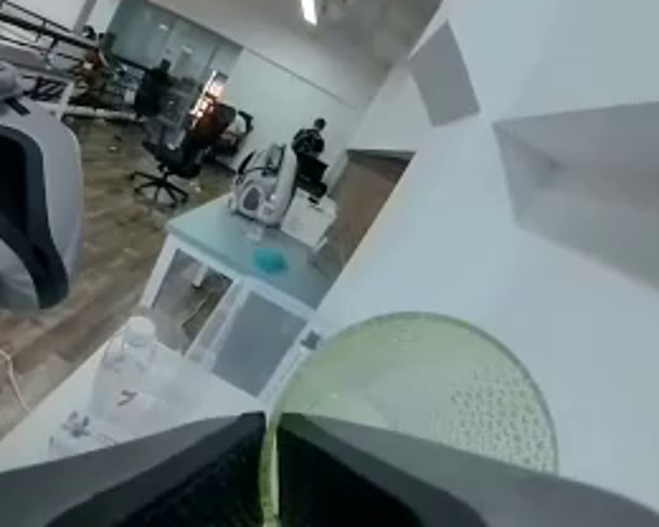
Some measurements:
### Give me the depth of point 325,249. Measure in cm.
Close to 211 centimetres.

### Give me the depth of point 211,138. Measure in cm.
Close to 363 centimetres.

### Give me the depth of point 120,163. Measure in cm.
Close to 382 centimetres.

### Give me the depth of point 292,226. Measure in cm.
Close to 201 centimetres.

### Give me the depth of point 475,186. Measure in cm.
Close to 75 centimetres.

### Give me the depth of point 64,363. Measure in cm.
Close to 135 centimetres.

